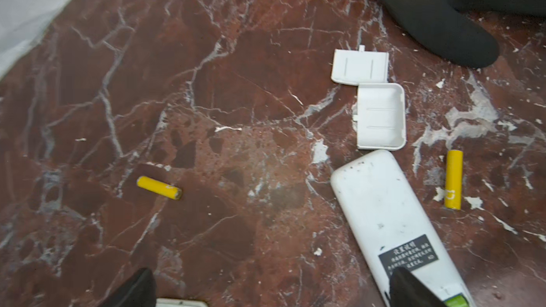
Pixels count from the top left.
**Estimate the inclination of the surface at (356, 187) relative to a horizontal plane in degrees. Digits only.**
1

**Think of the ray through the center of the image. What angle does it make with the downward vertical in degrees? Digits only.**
15

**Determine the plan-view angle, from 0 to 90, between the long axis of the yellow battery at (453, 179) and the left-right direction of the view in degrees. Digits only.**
81

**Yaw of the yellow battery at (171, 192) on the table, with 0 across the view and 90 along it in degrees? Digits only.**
16

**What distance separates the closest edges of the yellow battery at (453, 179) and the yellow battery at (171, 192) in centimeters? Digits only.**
22.1

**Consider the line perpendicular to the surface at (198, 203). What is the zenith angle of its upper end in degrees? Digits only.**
0

